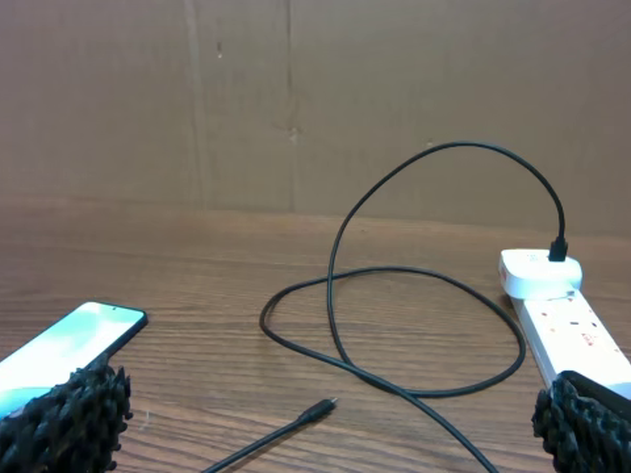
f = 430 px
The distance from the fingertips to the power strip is 31cm.
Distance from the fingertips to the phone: 37cm.
